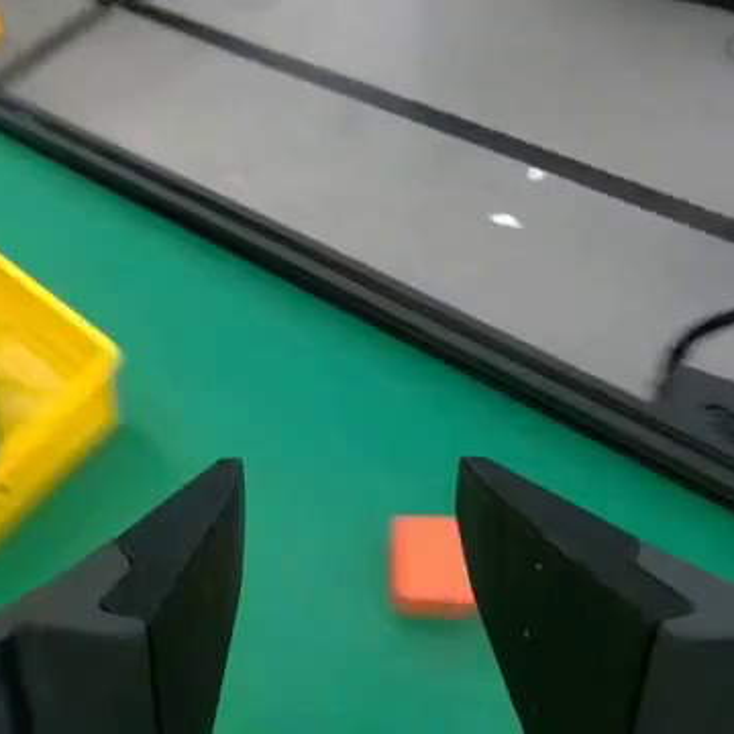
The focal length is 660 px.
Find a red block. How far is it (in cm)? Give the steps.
Position in the image: (431, 565)
Edges: (433, 516), (433, 616)
Apparent size = 616 - 516 = 100 px
Physical size ≈ 3.7 cm
Distance from the camera = focal length × physical size / apparent size = 660 × 3.7 / 100 = 24.4 cm
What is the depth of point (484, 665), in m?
0.251
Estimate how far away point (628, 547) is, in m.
0.072
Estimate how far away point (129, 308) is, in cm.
35.6
